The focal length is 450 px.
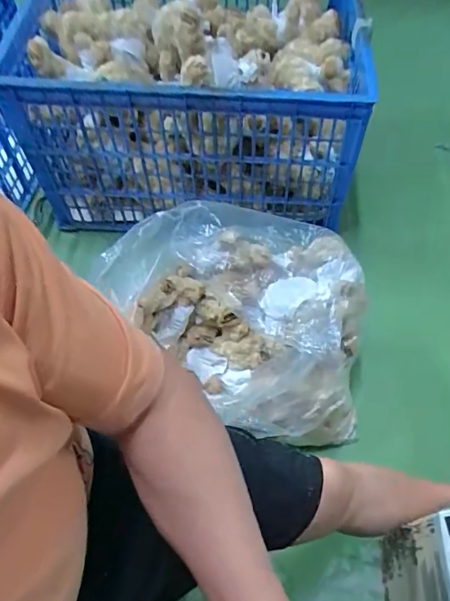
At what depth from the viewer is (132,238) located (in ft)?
3.020

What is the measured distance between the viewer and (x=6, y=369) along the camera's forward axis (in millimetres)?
254

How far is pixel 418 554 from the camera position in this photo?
0.661 metres

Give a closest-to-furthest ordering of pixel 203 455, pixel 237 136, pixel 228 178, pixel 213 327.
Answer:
pixel 203 455
pixel 213 327
pixel 237 136
pixel 228 178

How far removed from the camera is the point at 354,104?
98.9 centimetres

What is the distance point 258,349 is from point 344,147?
544mm

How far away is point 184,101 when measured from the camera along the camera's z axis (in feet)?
3.408

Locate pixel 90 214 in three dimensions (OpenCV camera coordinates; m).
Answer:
(-0.372, -0.231, 1.345)

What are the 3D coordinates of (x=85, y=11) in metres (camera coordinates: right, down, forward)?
(-0.363, -0.755, 1.345)

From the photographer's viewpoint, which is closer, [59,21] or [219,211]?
[219,211]

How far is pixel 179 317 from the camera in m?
0.988

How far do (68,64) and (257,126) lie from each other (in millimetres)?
464

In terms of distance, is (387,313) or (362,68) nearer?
(362,68)

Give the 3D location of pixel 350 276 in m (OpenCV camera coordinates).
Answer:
(0.246, -0.045, 0.878)

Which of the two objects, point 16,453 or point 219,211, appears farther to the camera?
point 219,211

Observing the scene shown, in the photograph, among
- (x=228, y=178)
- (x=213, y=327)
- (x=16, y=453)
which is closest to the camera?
(x=16, y=453)

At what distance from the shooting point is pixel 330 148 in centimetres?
113.1

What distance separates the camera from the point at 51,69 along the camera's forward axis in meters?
1.138

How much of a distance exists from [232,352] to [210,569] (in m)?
0.638

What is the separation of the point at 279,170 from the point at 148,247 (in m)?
0.438

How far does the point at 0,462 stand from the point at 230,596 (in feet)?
0.627

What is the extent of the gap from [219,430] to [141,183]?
37.11 inches

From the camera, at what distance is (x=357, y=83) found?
3.991 ft
